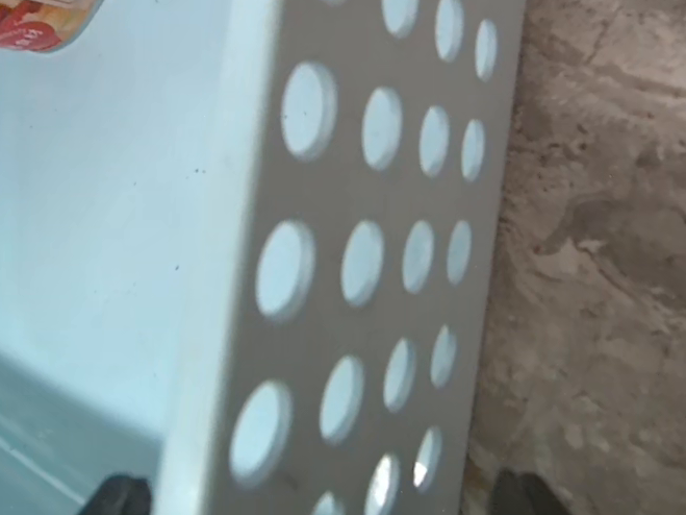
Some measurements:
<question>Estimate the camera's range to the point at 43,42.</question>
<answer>From the lens, the point at 43,42 is about 0.19 m away.</answer>
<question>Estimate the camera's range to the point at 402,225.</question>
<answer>From the lens, the point at 402,225 is about 0.09 m away.</answer>
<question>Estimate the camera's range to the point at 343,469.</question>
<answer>From the lens, the point at 343,469 is about 0.09 m away.</answer>
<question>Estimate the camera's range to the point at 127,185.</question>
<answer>From the lens, the point at 127,185 is about 0.19 m away.</answer>
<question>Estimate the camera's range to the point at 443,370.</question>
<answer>From the lens, the point at 443,370 is about 0.12 m away.</answer>
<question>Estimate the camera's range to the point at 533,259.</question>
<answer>From the lens, the point at 533,259 is about 0.13 m away.</answer>
